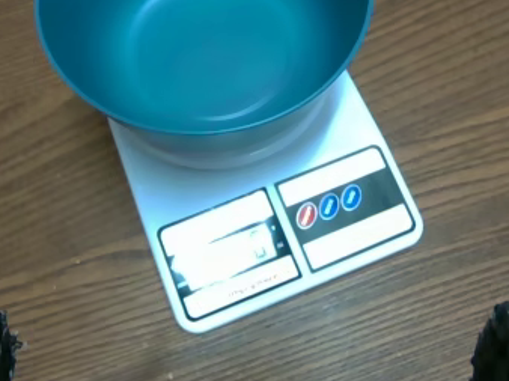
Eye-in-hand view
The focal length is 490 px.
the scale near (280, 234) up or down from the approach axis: down
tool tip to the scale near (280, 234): 18.7 cm
